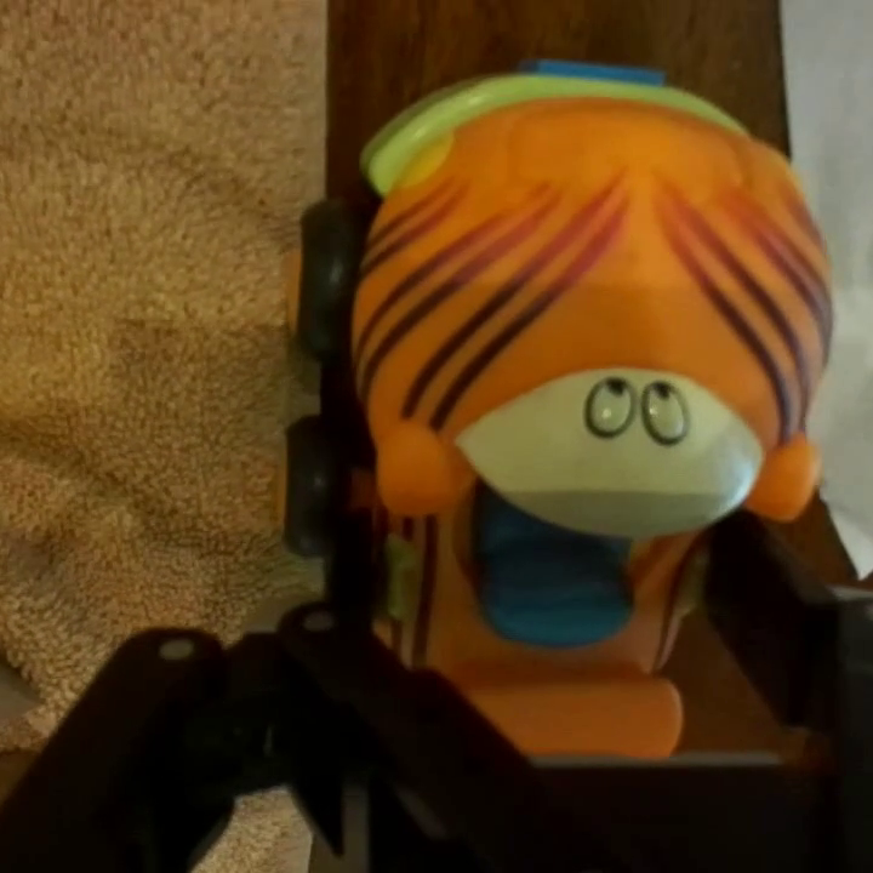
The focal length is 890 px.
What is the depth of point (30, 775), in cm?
9.2
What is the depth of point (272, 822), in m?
0.233
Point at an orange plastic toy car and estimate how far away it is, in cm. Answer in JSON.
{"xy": [564, 329], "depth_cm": 12.2}
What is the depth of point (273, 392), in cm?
18.4
